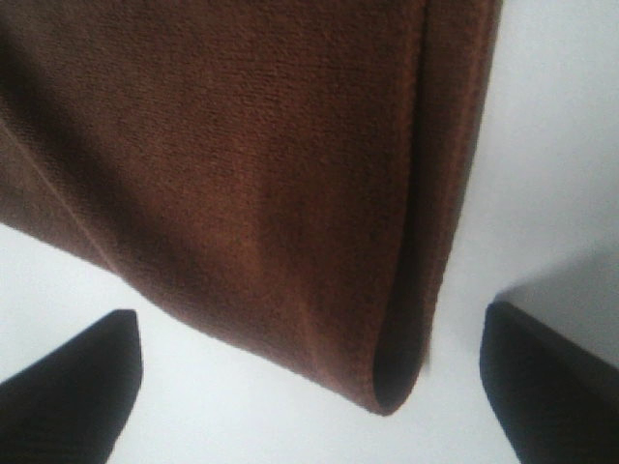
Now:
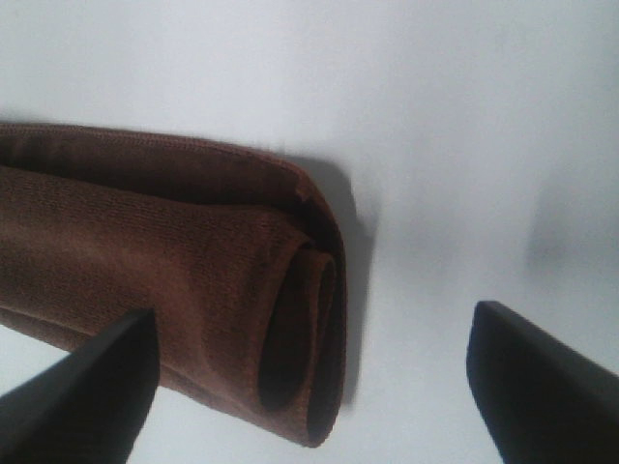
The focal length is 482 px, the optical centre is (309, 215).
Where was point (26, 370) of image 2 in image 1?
[56, 331]
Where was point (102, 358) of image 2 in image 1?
on the gripper
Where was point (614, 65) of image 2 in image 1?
out of view
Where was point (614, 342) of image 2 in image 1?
out of view
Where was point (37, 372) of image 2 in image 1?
[67, 335]
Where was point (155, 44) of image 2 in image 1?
out of view
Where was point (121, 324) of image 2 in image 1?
on the gripper
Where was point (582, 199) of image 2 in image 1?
out of view
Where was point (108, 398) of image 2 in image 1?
on the gripper
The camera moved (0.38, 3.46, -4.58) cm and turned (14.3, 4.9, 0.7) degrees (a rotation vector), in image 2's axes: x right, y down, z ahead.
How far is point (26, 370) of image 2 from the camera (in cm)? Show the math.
In image 1: (56, 331)
Lens distortion: small
Corrected for the turn = (56, 331) rotated by (-14.3, -4.9, -0.7) degrees = (-27, 484)
Shift in y = 484 - 370 = 114 px
Pixels from centre = 484 - 215 = 269 px
Depth = (focal length * move down - pixels from centre * move ahead) / shift = (482 * 3.46 - 269 * (-4.58)) / 114 = (1667.72 - (-1232.02)) / 114 = 2899.74 / 114 = 25.4 cm
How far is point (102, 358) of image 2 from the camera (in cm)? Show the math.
In image 1: it moves with the camera, so can't triangulate
Estimated depth ~ 9.1 cm
